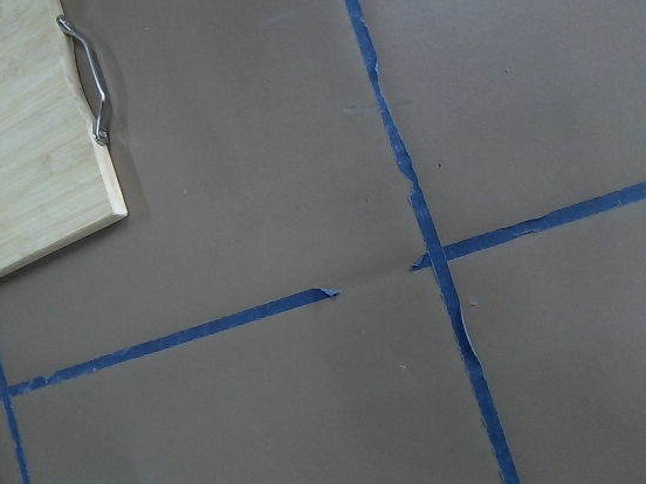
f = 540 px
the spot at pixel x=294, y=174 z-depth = 396 millimetres
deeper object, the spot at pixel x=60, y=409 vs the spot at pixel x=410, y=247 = the spot at pixel x=60, y=409
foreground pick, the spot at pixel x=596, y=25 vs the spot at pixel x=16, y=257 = the spot at pixel x=596, y=25
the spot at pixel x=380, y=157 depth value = 377 millimetres
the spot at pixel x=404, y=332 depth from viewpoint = 373 millimetres
